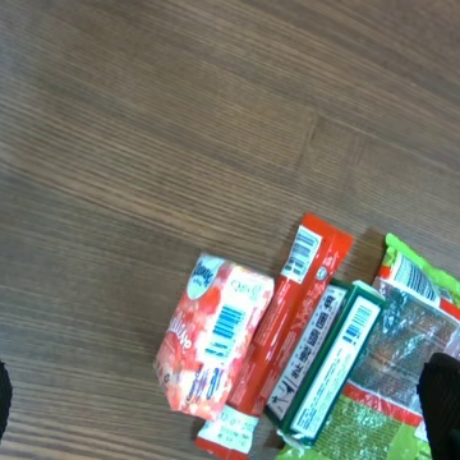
The estimated depth of the orange-and-white packet seen at [229, 291] from the camera is 7.5 inches.
To be in line with the red stick packet seen at [322, 244], the fingertips should slide 2.6 inches right.
